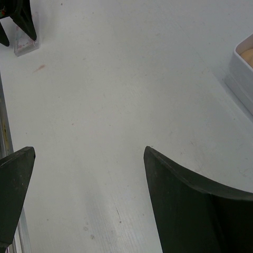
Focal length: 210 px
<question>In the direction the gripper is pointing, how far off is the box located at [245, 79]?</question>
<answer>5.2 inches</answer>
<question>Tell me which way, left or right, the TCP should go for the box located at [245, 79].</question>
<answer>Right</answer>
